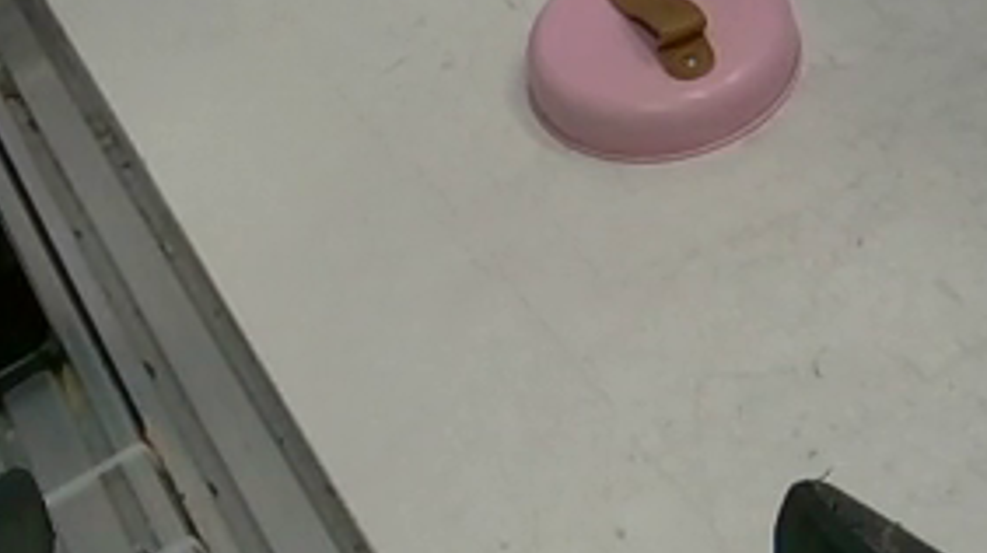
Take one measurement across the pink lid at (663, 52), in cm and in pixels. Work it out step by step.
Real span ≈ 10.5 cm
Endpoints: (530, 52), (799, 52)
Span in the image = 799 − 530 = 269 px
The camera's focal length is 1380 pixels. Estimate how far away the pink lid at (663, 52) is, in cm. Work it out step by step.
Depth = focal length × real span ÷ span in the image = 1380 × 10.5 ÷ 269 = 53.9 cm
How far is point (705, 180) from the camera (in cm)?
51.8
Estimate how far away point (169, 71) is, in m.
0.639
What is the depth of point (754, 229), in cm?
49.7
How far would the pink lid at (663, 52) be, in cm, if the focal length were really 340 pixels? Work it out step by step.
Depth = focal length × real span ÷ span in the image = 340 × 10.5 ÷ 269 = 13.3 cm
